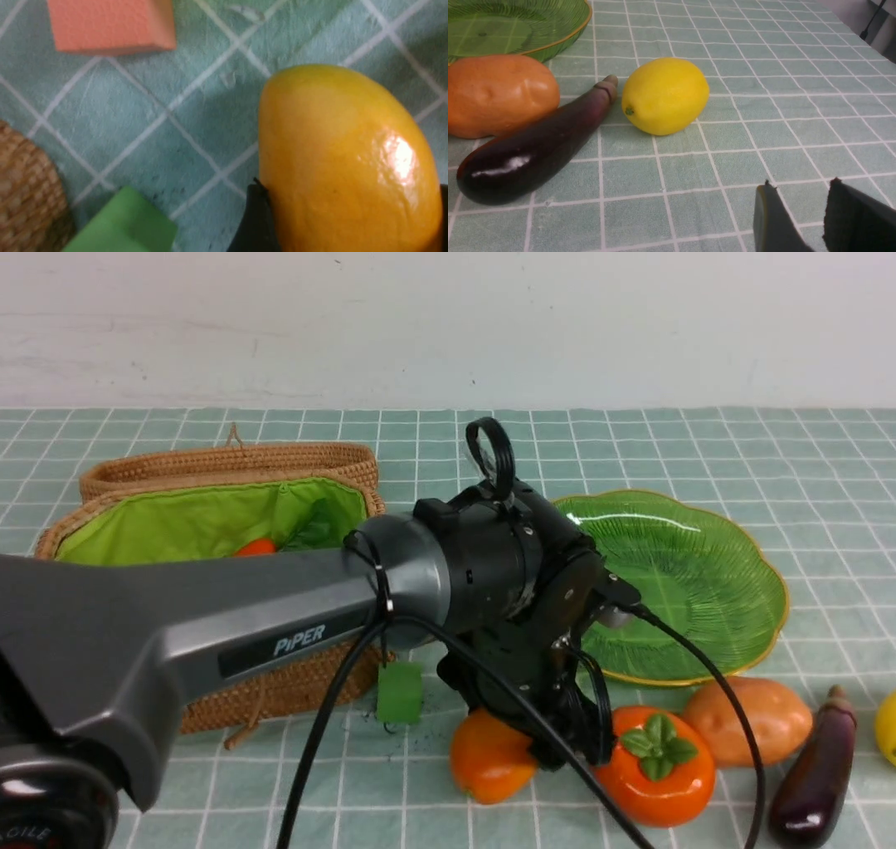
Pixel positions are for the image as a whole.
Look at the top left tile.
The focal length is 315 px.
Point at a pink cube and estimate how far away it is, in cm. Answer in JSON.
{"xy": [112, 26], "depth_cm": 10.9}
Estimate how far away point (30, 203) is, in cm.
13.9
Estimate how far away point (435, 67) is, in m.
0.14
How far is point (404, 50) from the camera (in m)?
0.14
